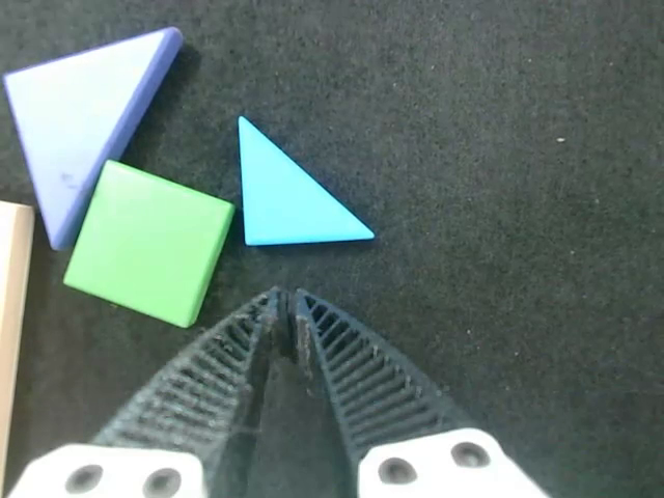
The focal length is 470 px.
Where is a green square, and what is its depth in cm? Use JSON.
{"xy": [150, 244], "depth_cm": 13.1}
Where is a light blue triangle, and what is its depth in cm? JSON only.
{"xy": [285, 202], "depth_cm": 12.8}
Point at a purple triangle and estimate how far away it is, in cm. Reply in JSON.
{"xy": [88, 99], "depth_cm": 12.9}
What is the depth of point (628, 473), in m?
0.136
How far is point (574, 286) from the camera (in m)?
0.136
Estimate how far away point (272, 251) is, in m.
0.136
